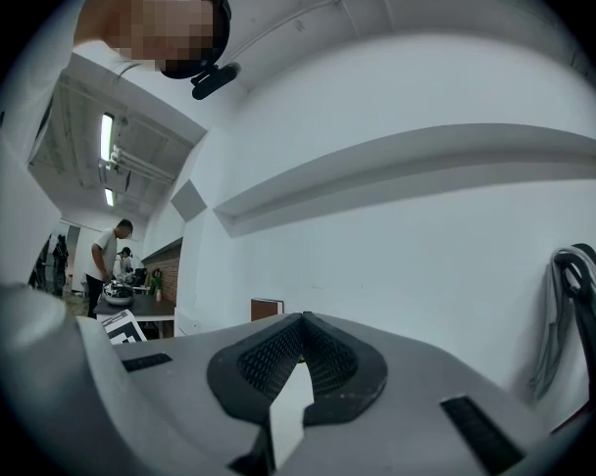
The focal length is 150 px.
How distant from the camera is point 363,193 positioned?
20.86 inches

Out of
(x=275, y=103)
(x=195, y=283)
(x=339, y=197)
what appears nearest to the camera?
(x=339, y=197)

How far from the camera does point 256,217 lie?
812 millimetres

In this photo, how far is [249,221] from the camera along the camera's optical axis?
836 mm

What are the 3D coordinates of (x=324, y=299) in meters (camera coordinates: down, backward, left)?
(0.225, -0.515, -0.098)

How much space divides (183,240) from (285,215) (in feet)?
2.674

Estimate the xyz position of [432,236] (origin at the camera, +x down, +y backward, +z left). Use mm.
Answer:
(-6, -374, -431)

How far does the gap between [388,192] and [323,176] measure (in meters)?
0.261

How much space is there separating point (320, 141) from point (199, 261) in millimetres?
807

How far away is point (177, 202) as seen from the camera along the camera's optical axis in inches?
34.66

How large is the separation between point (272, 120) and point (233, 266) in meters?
0.885

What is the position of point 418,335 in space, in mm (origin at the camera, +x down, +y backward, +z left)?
(301, -326, -366)

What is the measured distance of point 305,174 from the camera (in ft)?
1.862

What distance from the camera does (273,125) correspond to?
0.700 metres

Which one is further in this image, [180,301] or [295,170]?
[180,301]

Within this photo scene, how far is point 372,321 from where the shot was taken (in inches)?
16.26

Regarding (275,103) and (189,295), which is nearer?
(189,295)

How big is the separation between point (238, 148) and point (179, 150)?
2.129 metres

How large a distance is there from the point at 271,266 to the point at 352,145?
1.936 ft

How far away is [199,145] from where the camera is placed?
2.881ft

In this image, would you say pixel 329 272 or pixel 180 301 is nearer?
pixel 329 272

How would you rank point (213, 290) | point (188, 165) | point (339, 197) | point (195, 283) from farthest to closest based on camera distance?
point (188, 165)
point (213, 290)
point (195, 283)
point (339, 197)

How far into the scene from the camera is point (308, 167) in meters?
0.528
